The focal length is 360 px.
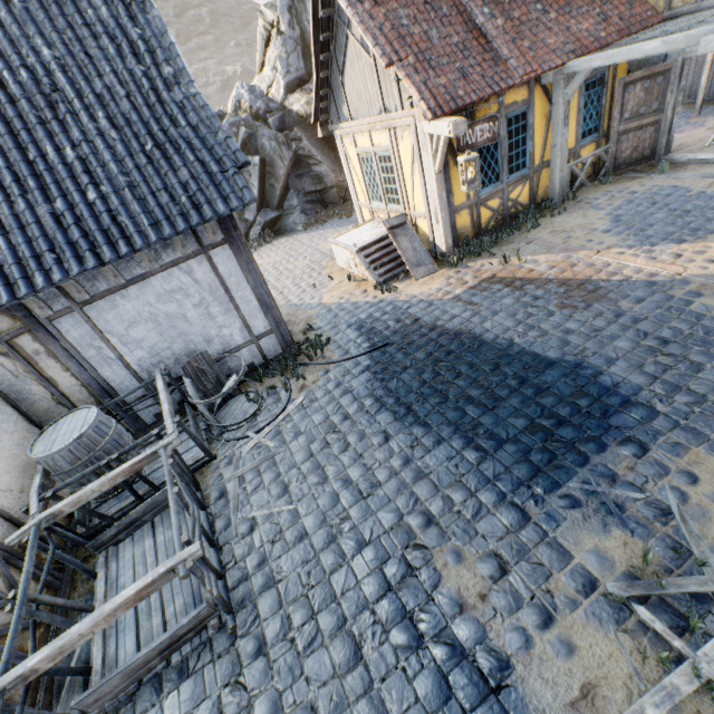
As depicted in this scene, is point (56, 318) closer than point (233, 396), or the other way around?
point (56, 318)

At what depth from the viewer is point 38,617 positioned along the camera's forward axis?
3371mm

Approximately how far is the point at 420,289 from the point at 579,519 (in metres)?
5.35

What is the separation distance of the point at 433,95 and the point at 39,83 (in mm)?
5959

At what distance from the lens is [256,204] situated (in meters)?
14.0

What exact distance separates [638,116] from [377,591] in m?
11.8

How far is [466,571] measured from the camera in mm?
3342

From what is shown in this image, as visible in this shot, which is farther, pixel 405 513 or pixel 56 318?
pixel 56 318

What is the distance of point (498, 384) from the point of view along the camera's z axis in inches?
198

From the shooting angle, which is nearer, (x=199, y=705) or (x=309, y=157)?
(x=199, y=705)

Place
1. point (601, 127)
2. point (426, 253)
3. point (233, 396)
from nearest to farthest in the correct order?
point (233, 396)
point (426, 253)
point (601, 127)

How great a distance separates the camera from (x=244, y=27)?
256ft

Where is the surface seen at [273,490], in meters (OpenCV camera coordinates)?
(-1.09, 1.75, 4.70)

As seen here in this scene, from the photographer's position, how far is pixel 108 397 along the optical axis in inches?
233

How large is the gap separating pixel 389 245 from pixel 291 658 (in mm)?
7973

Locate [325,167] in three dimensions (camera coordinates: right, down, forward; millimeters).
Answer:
(-1233, -7333, 13844)

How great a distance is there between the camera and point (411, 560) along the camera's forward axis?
3.55 m

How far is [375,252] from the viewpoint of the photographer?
8.73m

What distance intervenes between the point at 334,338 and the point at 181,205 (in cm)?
351

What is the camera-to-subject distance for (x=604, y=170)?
9406 mm

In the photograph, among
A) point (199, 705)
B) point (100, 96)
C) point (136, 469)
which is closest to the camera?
point (199, 705)

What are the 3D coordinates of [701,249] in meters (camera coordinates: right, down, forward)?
(5.86, -1.83, 6.08)

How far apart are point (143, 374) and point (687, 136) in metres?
15.3
